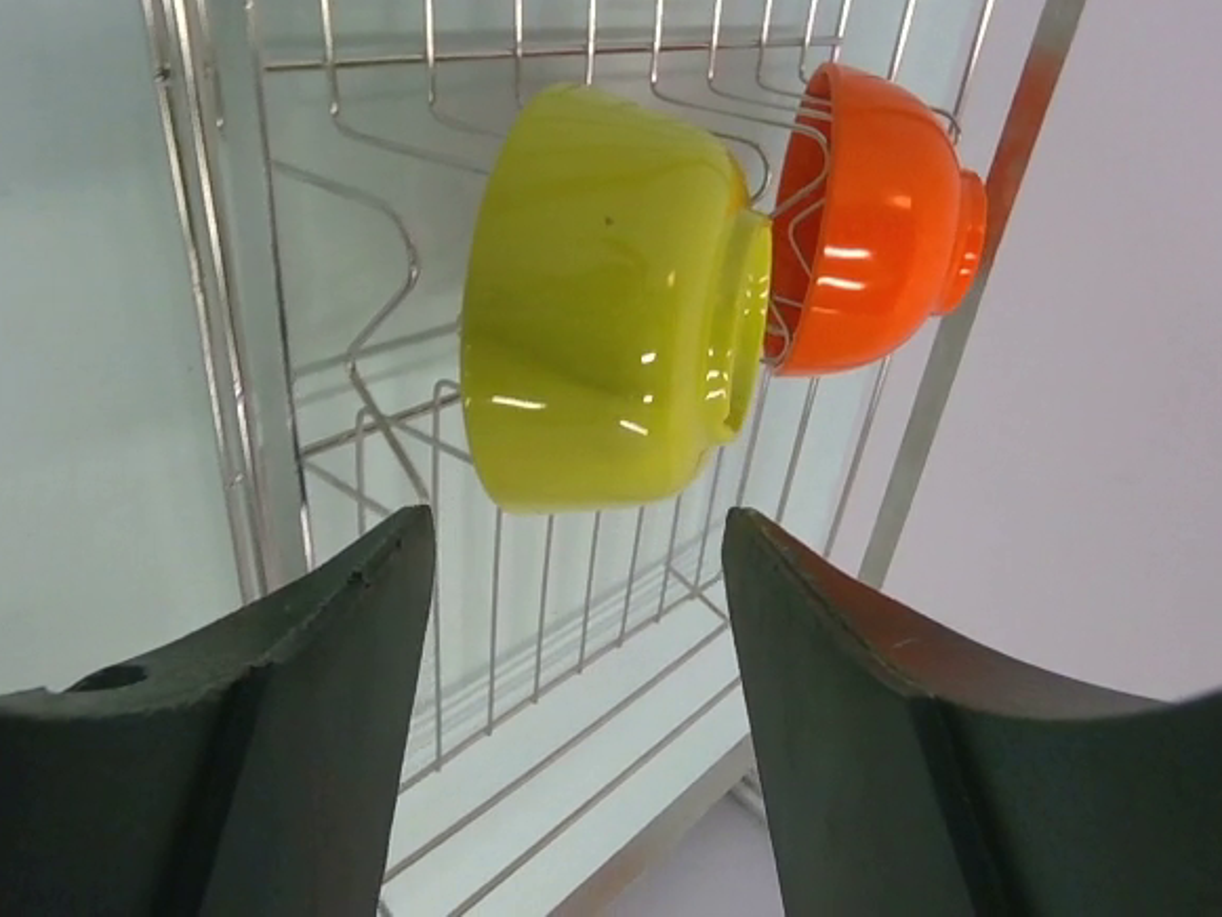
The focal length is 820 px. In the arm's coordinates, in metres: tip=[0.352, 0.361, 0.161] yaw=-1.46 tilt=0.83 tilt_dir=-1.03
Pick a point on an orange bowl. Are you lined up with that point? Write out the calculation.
Orange bowl: pixel (878, 215)
Spot straight below the gripper: (227, 283)
Offset right in the picture ~ 0.156 m
Offset up in the picture ~ 0.008 m
Picture right, in the arm's axes = (cos(yaw), sin(yaw)) = (cos(-1.46), sin(-1.46)) = (0.111, -0.994)
Picture up, in the arm's axes = (-sin(yaw), cos(yaw)) = (0.994, 0.111)
Move = offset right * picture right + offset up * picture up = 0.156 * (0.111, -0.994) + 0.008 * (0.994, 0.111) = (0.025, -0.154) m
New position = tip + move = (0.352, 0.361) + (0.025, -0.154) = (0.377, 0.207) m
Distance to move = sqrt(0.025**2 + (-0.154)**2) = 0.156 m
Lined up (within 0.02 m)? 0.156 >= 0.02, so no
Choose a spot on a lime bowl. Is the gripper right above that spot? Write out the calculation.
Lime bowl: pixel (608, 295)
Spot straight below the gripper: (227, 283)
Offset right in the picture ~ 0.032 m
Offset up in the picture ~ 0.024 m
Picture right, in the arm's axes = (cos(yaw), sin(yaw)) = (cos(-1.46), sin(-1.46)) = (0.111, -0.994)
Picture up, in the arm's axes = (-sin(yaw), cos(yaw)) = (0.994, 0.111)
Move = offset right * picture right + offset up * picture up = 0.032 * (0.111, -0.994) + 0.024 * (0.994, 0.111) = (0.027, -0.029) m
New position = tip + move = (0.352, 0.361) + (0.027, -0.029) = (0.379, 0.332) m
Distance to move = sqrt(0.027**2 + (-0.029)**2) = 0.040 m
Lined up (within 0.02 m)? 0.040 >= 0.02, so no
